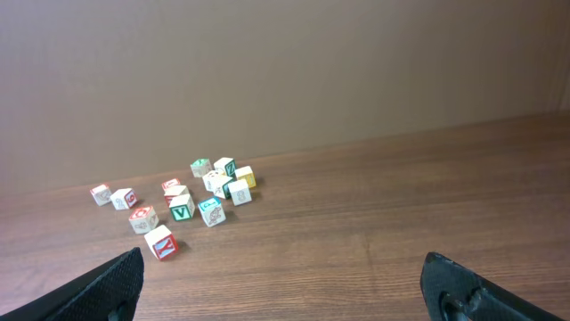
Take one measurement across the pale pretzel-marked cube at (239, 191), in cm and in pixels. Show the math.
Physical span ≈ 3.7 cm
Opposite edges: (236, 181), (243, 202)
Span in the image = √((243 − 236)² + (202 − 181)²) = 22 px
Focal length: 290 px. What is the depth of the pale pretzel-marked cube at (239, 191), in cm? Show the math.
Distance from the camera = focal length × physical span ÷ span in the image = 290 × 3.7 ÷ 22 = 48.8 cm
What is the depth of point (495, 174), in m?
0.42
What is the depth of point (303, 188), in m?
0.49
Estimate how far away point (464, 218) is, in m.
0.35
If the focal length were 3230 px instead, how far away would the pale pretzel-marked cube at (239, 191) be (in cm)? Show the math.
Distance from the camera = focal length × physical span ÷ span in the image = 3230 × 3.7 ÷ 22 = 543.2 cm
